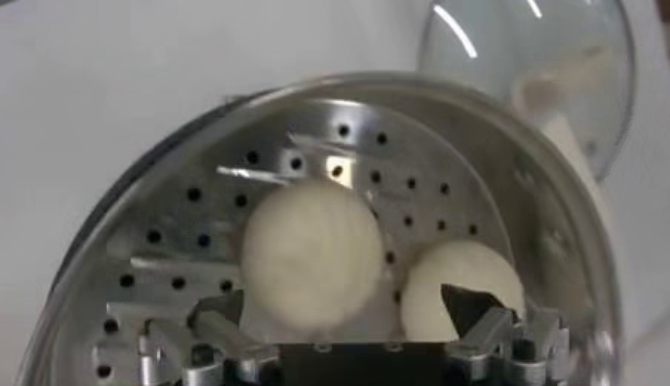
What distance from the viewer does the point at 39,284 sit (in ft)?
1.15

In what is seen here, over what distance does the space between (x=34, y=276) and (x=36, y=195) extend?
0.06 metres

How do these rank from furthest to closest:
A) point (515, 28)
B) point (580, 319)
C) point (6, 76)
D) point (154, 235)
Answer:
point (515, 28), point (6, 76), point (580, 319), point (154, 235)

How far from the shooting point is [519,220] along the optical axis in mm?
312

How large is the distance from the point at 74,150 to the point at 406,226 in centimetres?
24.7

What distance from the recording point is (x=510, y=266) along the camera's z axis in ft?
0.99

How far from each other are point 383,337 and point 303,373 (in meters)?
0.16

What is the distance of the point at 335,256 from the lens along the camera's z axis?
23.2cm

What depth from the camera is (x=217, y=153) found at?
0.807 ft

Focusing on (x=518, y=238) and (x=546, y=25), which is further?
(x=546, y=25)

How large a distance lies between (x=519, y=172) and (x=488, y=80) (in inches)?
9.56

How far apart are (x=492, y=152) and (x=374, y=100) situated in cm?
7.4

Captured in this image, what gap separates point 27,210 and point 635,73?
64.1 centimetres

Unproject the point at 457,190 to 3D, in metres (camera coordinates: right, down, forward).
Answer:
(0.077, -0.002, 0.311)

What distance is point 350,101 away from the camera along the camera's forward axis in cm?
27.5

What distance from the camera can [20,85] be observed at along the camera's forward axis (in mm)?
336

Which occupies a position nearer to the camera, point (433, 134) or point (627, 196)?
point (433, 134)

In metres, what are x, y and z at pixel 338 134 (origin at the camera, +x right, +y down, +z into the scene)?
(0.002, -0.033, 0.274)

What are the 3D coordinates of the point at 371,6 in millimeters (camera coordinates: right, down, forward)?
(33, -169, 440)

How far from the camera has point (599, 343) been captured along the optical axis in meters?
0.28

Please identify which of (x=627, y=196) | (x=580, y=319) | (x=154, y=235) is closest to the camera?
(x=154, y=235)

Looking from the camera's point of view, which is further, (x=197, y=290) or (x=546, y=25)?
(x=546, y=25)

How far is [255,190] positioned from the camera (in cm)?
25.7
